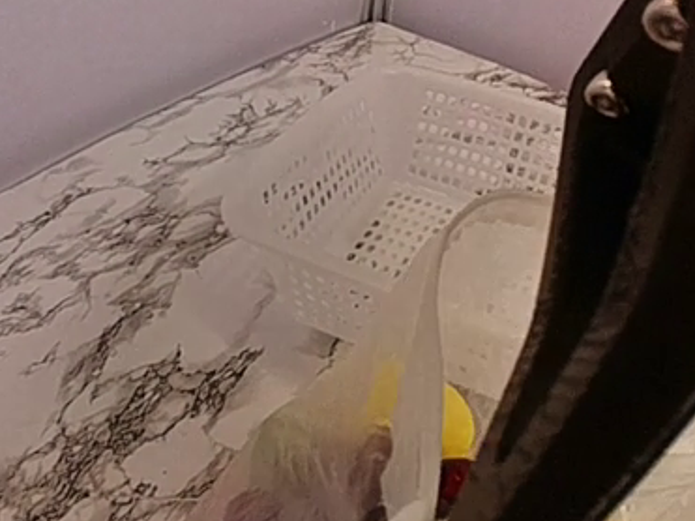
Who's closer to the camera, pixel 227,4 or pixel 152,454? pixel 152,454
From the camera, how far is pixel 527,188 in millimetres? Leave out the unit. 527
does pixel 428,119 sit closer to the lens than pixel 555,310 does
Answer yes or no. No
